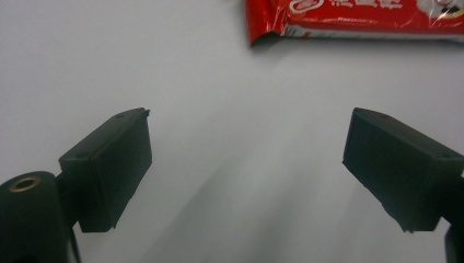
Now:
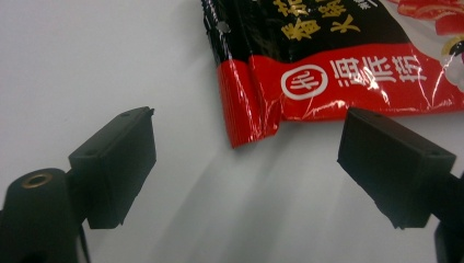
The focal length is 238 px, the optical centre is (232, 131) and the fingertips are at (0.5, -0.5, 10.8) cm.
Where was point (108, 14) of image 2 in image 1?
out of view
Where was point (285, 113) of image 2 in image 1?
[290, 16]
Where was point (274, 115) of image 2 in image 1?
[282, 17]
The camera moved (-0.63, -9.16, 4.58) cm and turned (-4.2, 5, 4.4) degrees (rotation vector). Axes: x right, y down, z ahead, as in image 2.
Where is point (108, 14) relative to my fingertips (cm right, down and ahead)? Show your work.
In image 1: out of view, so can't triangulate
Depth by eye ≈ 19.4 cm
Right of the camera = (x − centre x) × depth ÷ focal length = (108 − 232) × 19.4 ÷ 238 = -10.1 cm
Down from the camera = (y − centre y) × depth ÷ focal length = (14 − 131) × 19.4 ÷ 238 = -9.5 cm
Offset = (right, down, depth) − fingertips = (-10.1, -9.5, 19.4) − (0.5, -0.5, 10.8) = (-10.6, -9.0, 8.6) cm
Between the fingers? no
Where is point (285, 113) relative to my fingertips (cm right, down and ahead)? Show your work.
In image 1: (290, 16)
Lens distortion: small
With the camera's turn undone = (290, 16) rotated by (4.2, -5, -4.4) degrees = (260, -8)
Disparity in y = -8 − 113 = -121 px
Pixels from centre = -8 − 131 = -139 px
Depth = (focal length × move down − pixels from centre × move ahead) ÷ disparity = (238 × (-9.16) − (-139) × 4.58) ÷ (-121) = (-2180.08 − (-636.62)) ÷ (-121) = -1543.46 ÷ (-121) = 12.8 cm
Right of the camera = (x − centre x) × depth ÷ focal length = (285 − 232) × 12.8 ÷ 238 = 2.9 cm
Down from the camera = (y − centre y) × depth ÷ focal length = (113 − 131) × 12.8 ÷ 238 = -1.0 cm
Offset = (right, down, depth) − fingertips = (2.9, -1.0, 12.8) − (0.5, -0.5, 10.8) = (2.4, -0.5, 2.0) cm
Between the fingers? no
